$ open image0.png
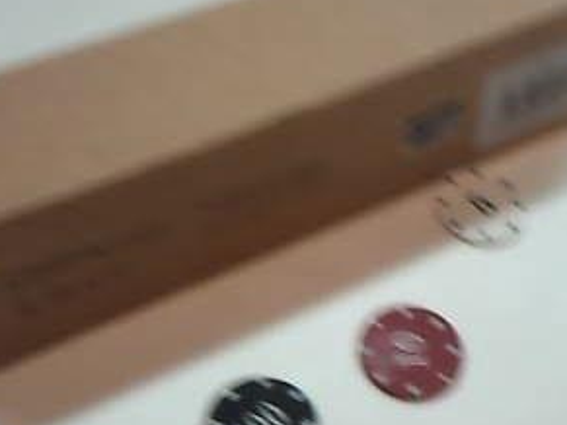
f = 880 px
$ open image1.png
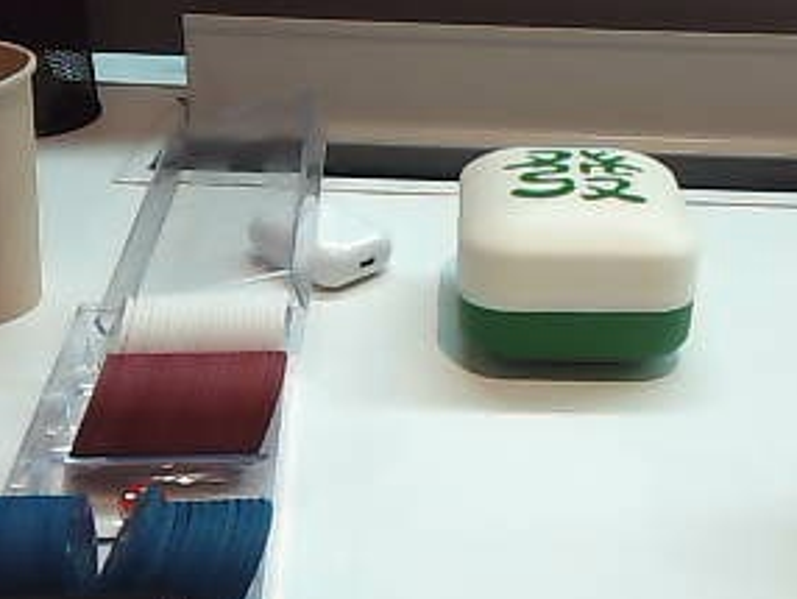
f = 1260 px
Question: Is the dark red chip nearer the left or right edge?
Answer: Left

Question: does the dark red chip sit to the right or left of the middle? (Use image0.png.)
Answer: Right

